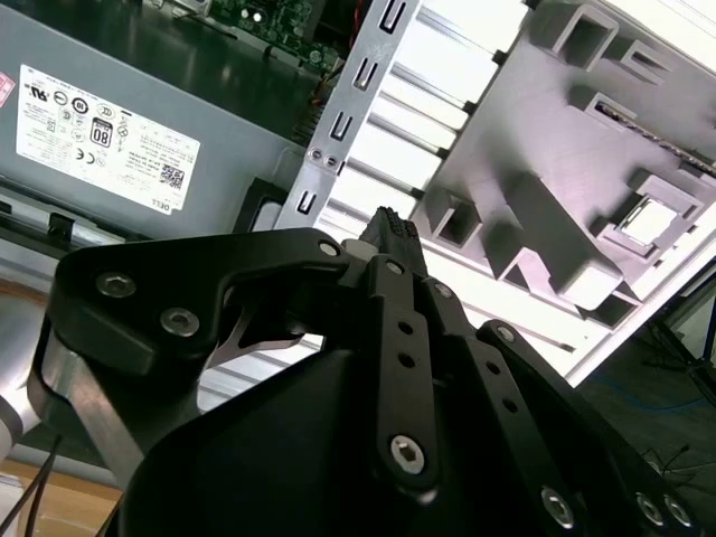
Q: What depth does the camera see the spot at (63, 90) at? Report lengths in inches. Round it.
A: 7
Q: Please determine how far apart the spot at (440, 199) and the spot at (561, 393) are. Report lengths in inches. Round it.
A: 11
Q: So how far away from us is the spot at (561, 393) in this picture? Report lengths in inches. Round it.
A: 4
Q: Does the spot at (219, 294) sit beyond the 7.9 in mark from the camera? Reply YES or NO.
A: NO
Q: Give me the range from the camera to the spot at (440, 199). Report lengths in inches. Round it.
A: 14
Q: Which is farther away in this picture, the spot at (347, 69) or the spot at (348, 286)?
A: spot at (347, 69)
